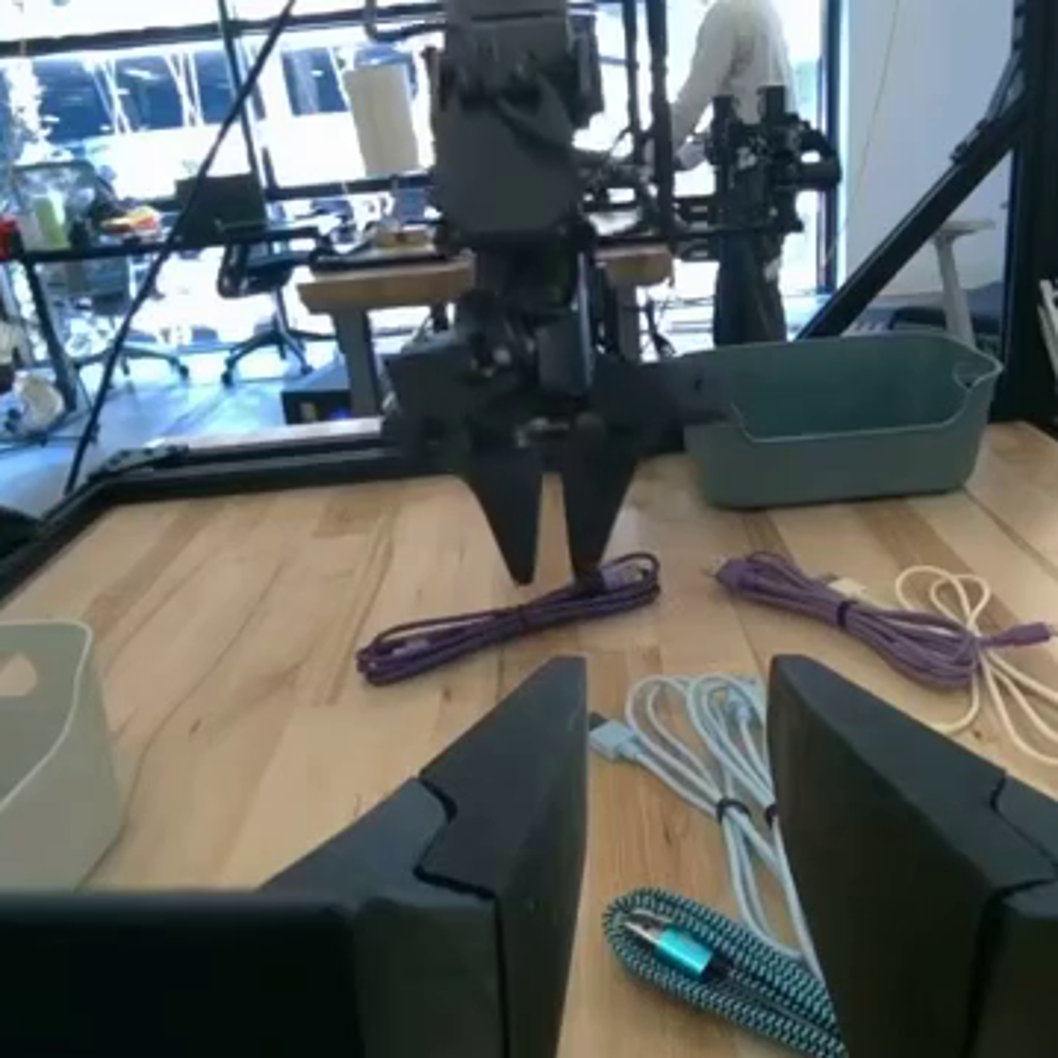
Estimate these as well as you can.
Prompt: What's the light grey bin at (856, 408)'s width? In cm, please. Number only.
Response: 19.0

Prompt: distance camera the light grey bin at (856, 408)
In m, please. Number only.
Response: 0.717

